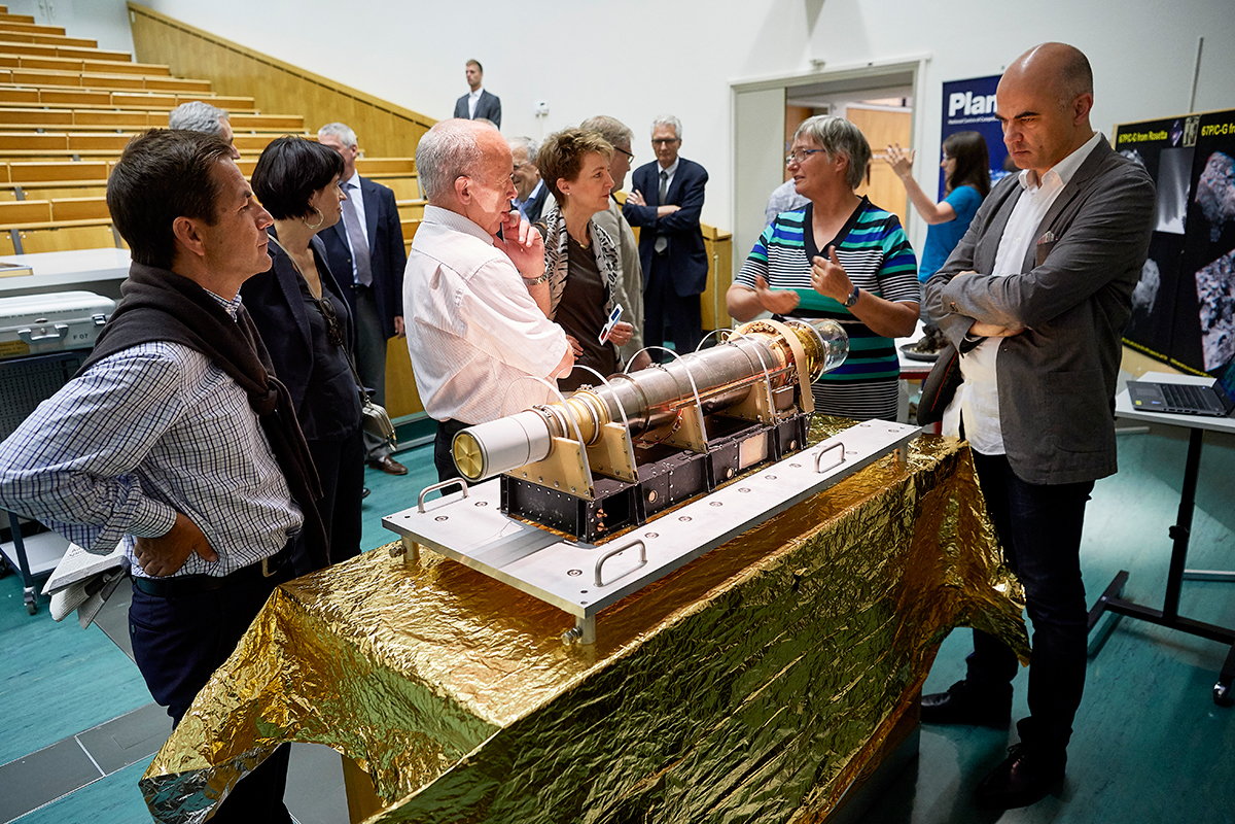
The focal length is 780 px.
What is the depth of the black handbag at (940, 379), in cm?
199.8
